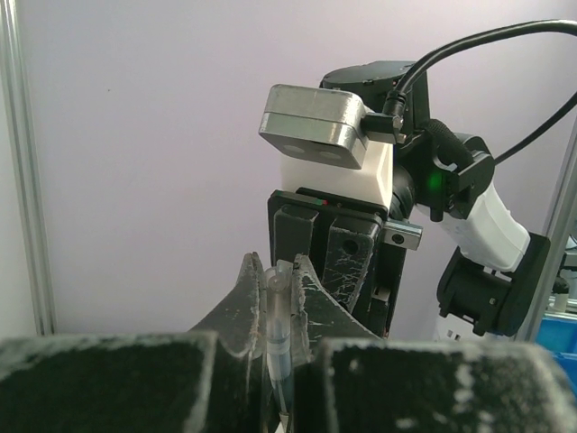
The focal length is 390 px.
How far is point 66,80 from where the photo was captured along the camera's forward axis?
74.3cm

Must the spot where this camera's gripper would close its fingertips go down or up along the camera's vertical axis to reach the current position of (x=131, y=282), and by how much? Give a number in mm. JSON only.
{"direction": "down", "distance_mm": 130}

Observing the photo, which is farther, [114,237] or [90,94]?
[114,237]

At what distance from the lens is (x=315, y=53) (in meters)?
0.654

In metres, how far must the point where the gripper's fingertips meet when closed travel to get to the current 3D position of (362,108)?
0.072

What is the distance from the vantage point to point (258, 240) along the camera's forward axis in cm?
78.0

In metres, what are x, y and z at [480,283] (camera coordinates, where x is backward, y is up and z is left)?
(-0.460, -0.080, -0.228)

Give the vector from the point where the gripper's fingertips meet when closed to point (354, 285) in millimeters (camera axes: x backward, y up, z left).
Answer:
(-30, -13, -33)

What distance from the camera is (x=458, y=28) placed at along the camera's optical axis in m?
0.607

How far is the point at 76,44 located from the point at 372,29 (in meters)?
0.541

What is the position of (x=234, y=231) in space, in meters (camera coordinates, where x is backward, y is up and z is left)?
(-0.783, -0.030, 0.108)

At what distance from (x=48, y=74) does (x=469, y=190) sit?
79.7 centimetres

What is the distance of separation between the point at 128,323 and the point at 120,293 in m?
0.077

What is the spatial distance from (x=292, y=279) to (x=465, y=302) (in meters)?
0.418

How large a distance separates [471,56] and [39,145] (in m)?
0.835

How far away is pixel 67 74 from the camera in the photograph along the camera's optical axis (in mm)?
738

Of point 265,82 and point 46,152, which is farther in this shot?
point 46,152

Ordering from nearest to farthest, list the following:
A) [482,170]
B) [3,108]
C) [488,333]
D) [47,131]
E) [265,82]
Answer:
1. [482,170]
2. [488,333]
3. [265,82]
4. [3,108]
5. [47,131]

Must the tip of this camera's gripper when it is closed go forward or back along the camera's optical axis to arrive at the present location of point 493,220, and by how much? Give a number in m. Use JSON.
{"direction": "forward", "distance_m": 0.213}

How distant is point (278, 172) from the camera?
730 millimetres

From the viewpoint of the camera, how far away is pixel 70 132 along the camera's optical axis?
2.547 feet

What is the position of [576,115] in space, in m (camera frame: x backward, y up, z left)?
(-0.611, 0.160, -0.457)

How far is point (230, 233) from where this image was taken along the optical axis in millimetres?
786

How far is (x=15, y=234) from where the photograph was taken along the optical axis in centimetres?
80.3

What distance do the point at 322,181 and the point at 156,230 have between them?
0.690 metres

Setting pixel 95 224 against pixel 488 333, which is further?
pixel 95 224

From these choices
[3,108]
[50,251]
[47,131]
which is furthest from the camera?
[50,251]
